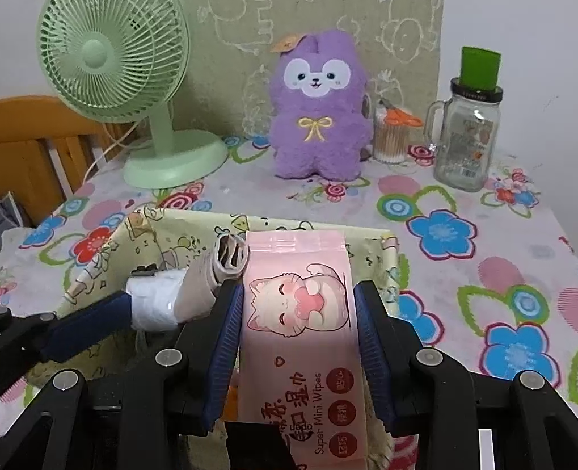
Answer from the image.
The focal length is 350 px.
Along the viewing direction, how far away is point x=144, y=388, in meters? 0.070 m.
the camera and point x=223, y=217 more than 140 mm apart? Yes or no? Yes.
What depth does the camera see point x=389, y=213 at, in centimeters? 40.3 cm.
